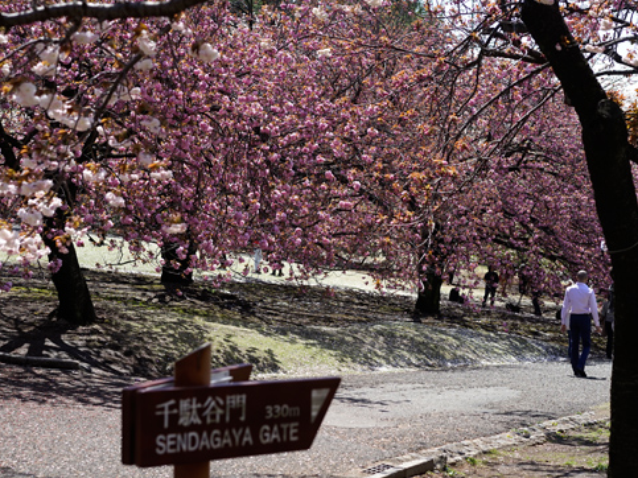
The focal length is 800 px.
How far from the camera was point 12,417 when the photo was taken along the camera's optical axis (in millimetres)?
8335

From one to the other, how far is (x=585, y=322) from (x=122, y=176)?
35.9ft

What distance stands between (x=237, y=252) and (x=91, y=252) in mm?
18389

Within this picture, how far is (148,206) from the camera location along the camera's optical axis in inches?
483

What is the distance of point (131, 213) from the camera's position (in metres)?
12.3

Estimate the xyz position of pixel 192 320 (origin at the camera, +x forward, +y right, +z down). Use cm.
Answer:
(1554, -245, 157)

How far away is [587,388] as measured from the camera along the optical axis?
1331 cm

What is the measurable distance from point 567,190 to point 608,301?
121 inches

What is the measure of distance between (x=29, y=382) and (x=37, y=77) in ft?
17.4

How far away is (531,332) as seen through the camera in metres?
22.1

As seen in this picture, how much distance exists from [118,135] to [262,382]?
1899mm

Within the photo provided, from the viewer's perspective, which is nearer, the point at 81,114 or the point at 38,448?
the point at 81,114

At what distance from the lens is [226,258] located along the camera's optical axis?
13442mm

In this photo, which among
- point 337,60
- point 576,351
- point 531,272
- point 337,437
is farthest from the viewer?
point 531,272

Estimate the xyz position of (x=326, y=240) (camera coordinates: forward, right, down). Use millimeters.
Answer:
(14319, 144, 36)

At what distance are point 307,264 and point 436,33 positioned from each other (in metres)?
5.69

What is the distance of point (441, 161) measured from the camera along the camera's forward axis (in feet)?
29.1

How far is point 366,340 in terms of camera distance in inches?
643

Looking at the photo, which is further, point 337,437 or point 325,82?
point 325,82

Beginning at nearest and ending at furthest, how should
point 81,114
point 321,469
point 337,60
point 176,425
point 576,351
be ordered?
point 176,425, point 81,114, point 321,469, point 576,351, point 337,60

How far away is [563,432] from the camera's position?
32.0ft

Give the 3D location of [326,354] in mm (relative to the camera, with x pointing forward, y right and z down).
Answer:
(14769, 149, 2141)

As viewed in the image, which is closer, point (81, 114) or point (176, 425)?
point (176, 425)
